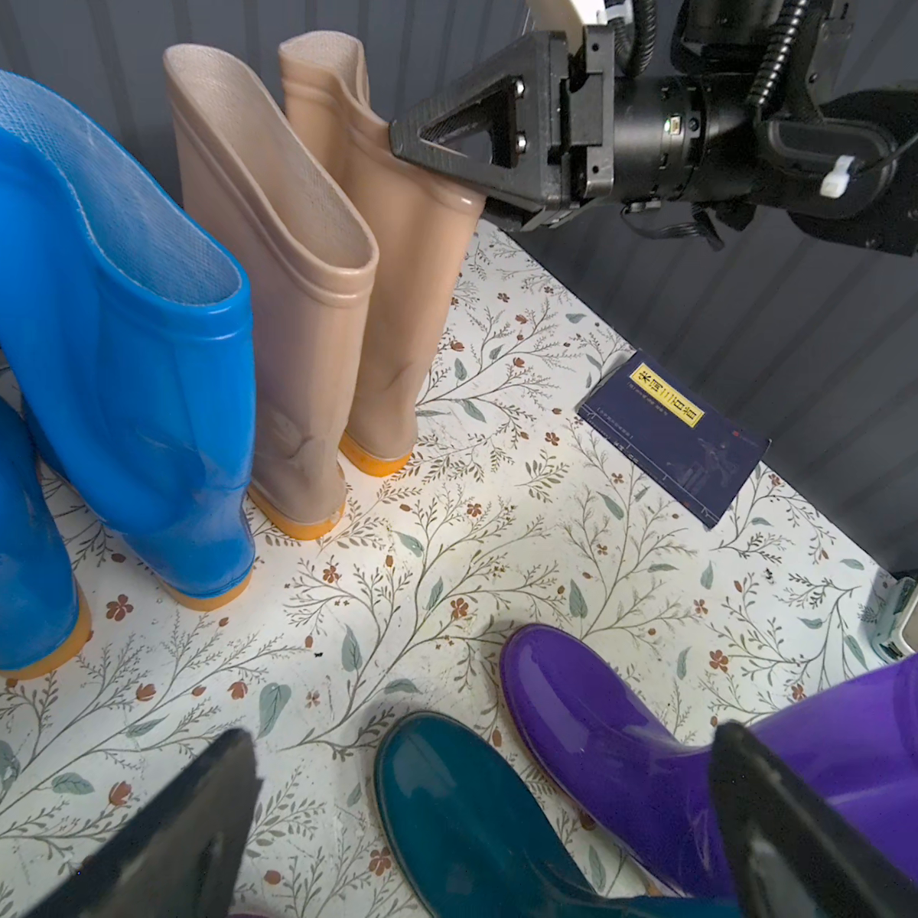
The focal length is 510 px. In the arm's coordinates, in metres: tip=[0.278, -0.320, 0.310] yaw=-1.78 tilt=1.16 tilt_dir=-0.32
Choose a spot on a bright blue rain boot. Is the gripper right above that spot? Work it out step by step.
Bright blue rain boot: pixel (115, 297)
Going straight down, the gripper lands at: (359, 852)
Offset right in the picture: about -0.120 m
Offset up in the picture: about 0.129 m
Picture right, in the arm's axes = (cos(yaw), sin(yaw)) = (cos(-1.78), sin(-1.78)) = (-0.208, -0.978)
Picture up, in the arm's axes = (-sin(yaw), cos(yaw)) = (0.978, -0.208)
Move = offset right * picture right + offset up * picture up = -0.120 * (-0.208, -0.978) + 0.129 * (0.978, -0.208) = (0.151, 0.091) m
Goal = tip + move = (0.278, -0.320) + (0.151, 0.091) = (0.429, -0.229) m
Length of the move = sqrt(0.151^2 + 0.091^2) = 0.176 m
Lined up (within 0.02 m)? 0.176 >= 0.02, so no
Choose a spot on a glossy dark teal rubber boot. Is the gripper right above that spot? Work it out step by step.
Glossy dark teal rubber boot: pixel (482, 855)
Going straight down, the gripper lands at: (359, 852)
Offset right in the picture: about 0.061 m
Offset up in the picture: about -0.003 m
Picture right, in the arm's axes = (cos(yaw), sin(yaw)) = (cos(-1.78), sin(-1.78)) = (-0.208, -0.978)
Picture up, in the arm's axes = (-sin(yaw), cos(yaw)) = (0.978, -0.208)
Move = offset right * picture right + offset up * picture up = 0.061 * (-0.208, -0.978) + (-0.003) * (0.978, -0.208) = (-0.016, -0.059) m
Goal = tip + move = (0.278, -0.320) + (-0.016, -0.059) = (0.262, -0.379) m
Length of the move = sqrt((-0.016)^2 + (-0.059)^2) = 0.061 m
Lined up (within 0.02 m)? 0.061 >= 0.02, so no
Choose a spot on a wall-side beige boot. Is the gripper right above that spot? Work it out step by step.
Wall-side beige boot: pixel (268, 202)
Going straight down, the gripper lands at: (359, 852)
Offset right in the picture: about -0.085 m
Offset up in the picture: about 0.187 m
Picture right, in the arm's axes = (cos(yaw), sin(yaw)) = (cos(-1.78), sin(-1.78)) = (-0.208, -0.978)
Picture up, in the arm's axes = (-sin(yaw), cos(yaw)) = (0.978, -0.208)
Move = offset right * picture right + offset up * picture up = -0.085 * (-0.208, -0.978) + 0.187 * (0.978, -0.208) = (0.201, 0.044) m
Goal = tip + move = (0.278, -0.320) + (0.201, 0.044) = (0.479, -0.276) m
Length of the move = sqrt(0.201^2 + 0.044^2) = 0.206 m
Lined up (within 0.02 m)? 0.206 >= 0.02, so no
